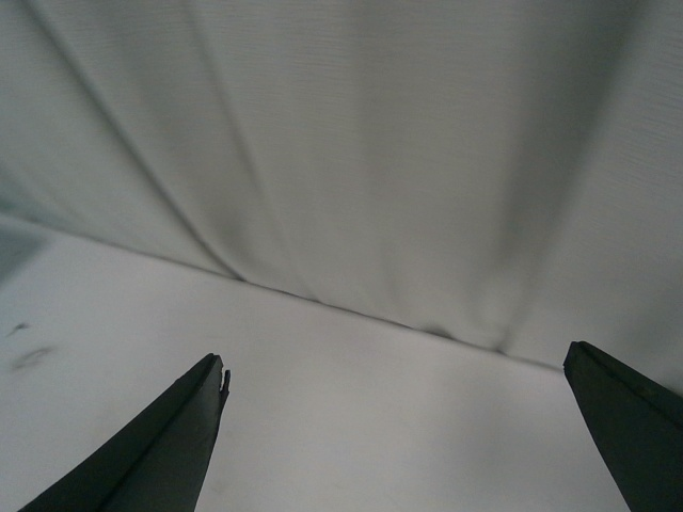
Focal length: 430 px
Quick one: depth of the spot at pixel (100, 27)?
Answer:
I'd estimate 7.0 in.
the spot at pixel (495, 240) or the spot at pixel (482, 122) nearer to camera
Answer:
I'd say the spot at pixel (482, 122).
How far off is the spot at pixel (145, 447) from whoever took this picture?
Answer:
Maybe 2.7 in.
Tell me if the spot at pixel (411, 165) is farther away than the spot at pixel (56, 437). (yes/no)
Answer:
no
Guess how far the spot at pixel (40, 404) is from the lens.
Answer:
About 13.1 in from the camera.
